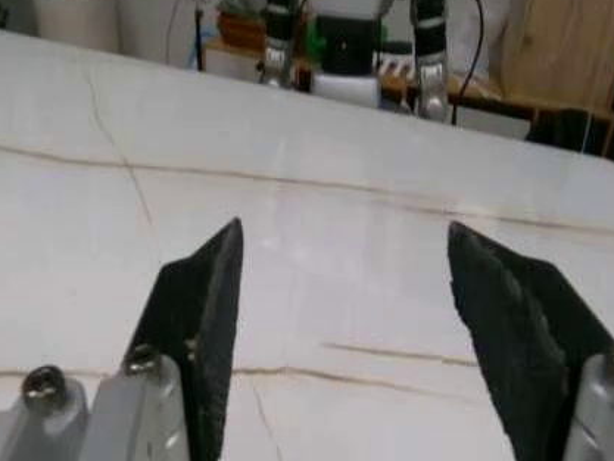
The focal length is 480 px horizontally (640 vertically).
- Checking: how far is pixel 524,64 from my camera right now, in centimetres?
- 186.5 centimetres
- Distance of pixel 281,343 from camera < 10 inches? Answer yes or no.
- No
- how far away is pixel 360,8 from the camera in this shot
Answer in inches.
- 31.2 inches
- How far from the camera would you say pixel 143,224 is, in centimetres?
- 50.8 centimetres
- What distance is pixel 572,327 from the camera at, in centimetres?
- 9.3 centimetres
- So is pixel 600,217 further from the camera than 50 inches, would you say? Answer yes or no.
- No
